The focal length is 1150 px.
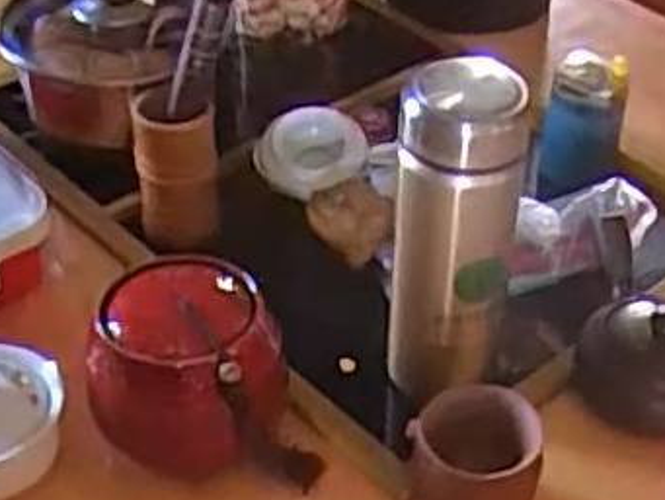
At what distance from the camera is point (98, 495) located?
0.641m

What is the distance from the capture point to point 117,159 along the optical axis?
811 millimetres

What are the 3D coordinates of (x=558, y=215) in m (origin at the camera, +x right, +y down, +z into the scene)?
(0.142, -0.021, 0.718)

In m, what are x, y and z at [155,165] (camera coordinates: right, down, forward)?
(-0.110, -0.052, 0.750)

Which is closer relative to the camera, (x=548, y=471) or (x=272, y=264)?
(x=548, y=471)

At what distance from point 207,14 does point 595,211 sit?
26.4 cm

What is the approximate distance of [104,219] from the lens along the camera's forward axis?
80.2 cm

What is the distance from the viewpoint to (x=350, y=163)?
0.787 m

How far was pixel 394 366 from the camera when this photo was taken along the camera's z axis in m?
0.703

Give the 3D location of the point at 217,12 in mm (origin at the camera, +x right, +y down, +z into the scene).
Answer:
(-66, -138, 704)

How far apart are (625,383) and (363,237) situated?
0.202 m

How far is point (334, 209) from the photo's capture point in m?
0.751

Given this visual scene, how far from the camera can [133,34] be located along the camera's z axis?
2.599 ft

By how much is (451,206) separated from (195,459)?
0.199 meters

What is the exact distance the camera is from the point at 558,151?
827 mm

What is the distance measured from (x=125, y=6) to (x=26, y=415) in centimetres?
29.3

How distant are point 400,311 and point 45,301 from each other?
0.754 ft

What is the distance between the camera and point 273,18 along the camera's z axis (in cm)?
90.6

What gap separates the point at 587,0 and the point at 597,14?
0.015 meters
